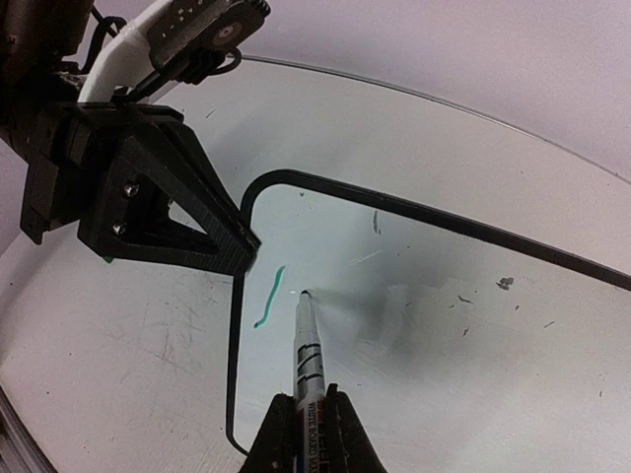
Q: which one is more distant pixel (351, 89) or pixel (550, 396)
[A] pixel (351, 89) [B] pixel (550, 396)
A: [A] pixel (351, 89)
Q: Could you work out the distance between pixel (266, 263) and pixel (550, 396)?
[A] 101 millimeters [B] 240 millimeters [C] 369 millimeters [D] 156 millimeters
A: [D] 156 millimeters
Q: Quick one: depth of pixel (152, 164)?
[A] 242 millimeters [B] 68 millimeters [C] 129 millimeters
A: [C] 129 millimeters
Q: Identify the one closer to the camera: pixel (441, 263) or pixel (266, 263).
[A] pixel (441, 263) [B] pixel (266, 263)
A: [A] pixel (441, 263)
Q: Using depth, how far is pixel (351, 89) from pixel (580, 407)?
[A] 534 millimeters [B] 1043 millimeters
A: [A] 534 millimeters
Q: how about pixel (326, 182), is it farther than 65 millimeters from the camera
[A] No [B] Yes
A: [B] Yes
